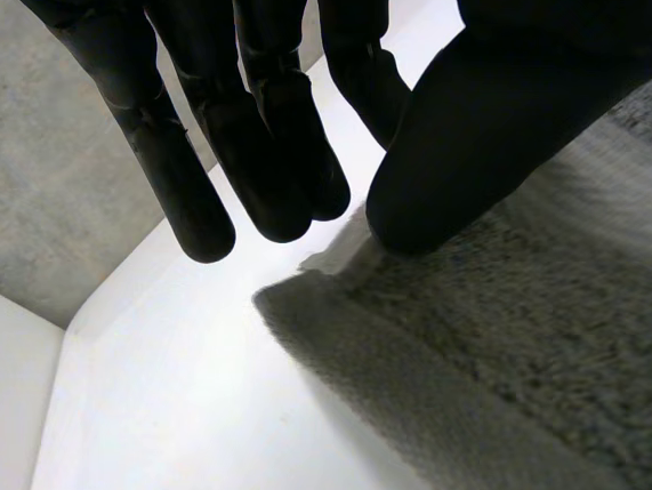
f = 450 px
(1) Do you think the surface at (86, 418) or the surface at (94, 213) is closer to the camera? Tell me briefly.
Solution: Going with the surface at (86, 418).
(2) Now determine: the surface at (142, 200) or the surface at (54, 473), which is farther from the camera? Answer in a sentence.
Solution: The surface at (142, 200) sits farther back.
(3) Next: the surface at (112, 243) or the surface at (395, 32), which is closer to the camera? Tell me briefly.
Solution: Should be the surface at (395, 32).
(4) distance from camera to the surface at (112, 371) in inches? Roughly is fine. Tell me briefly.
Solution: Estimated at 15 in.
